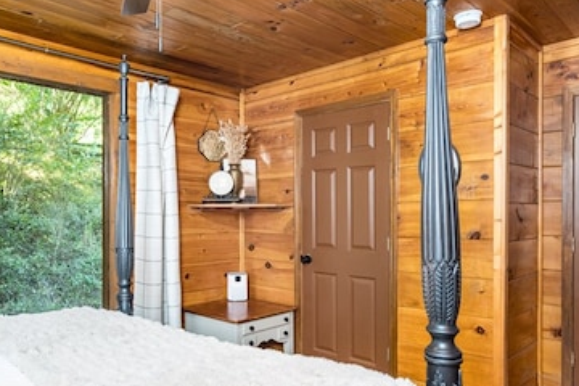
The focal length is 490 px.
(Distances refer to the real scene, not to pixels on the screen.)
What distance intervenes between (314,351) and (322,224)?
0.93 metres

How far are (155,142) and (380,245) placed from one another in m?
1.62

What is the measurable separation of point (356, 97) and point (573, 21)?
49.0 inches

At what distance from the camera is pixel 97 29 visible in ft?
8.82

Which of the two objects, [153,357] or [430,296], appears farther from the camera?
[153,357]

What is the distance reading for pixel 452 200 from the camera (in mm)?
1291

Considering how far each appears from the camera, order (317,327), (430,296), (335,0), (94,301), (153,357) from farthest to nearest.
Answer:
(317,327)
(94,301)
(335,0)
(153,357)
(430,296)

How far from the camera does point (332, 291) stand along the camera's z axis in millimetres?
3452

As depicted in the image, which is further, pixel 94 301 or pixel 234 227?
pixel 234 227

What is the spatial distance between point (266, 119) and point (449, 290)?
2.81 meters

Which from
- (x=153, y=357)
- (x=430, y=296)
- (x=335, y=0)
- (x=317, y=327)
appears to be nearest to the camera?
(x=430, y=296)

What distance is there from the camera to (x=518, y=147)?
292 centimetres

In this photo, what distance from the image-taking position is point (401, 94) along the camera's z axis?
317cm

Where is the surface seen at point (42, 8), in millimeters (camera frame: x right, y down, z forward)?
(-1228, -908, 2405)

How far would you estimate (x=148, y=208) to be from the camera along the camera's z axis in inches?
124

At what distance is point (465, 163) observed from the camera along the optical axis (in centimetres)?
287

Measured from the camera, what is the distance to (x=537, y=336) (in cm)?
319

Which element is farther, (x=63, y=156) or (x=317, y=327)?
(x=317, y=327)

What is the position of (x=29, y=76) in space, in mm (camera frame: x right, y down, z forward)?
(-1480, -659, 2726)

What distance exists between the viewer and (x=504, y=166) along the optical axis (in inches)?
107

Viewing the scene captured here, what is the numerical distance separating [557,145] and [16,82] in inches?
128

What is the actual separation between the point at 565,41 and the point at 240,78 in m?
2.10

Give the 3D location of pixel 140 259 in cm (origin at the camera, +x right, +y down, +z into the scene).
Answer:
(-99, 44, 314)
